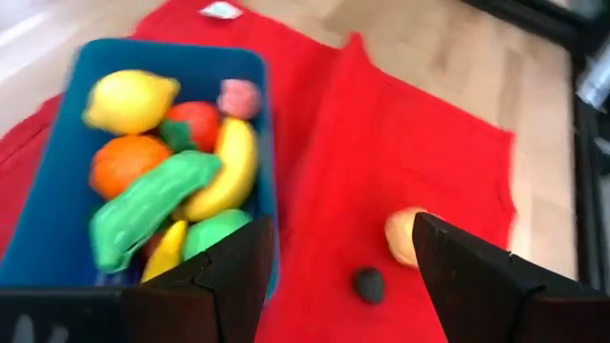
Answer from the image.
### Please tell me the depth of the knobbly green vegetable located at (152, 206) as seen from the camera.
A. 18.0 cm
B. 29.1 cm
A

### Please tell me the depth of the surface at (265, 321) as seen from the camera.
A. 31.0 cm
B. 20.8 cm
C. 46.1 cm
B

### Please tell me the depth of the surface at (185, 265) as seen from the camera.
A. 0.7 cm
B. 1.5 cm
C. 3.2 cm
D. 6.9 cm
D

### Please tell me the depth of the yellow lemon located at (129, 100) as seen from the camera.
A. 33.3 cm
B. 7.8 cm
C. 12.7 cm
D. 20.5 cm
D

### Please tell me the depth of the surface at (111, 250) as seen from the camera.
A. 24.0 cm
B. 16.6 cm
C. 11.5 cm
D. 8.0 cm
B

